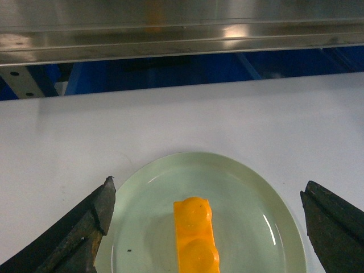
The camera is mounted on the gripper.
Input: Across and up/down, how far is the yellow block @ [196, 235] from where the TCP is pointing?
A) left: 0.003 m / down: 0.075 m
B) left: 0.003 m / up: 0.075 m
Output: A) left: 0.003 m / down: 0.075 m
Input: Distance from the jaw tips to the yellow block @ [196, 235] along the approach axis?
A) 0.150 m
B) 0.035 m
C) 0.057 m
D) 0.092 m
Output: B) 0.035 m
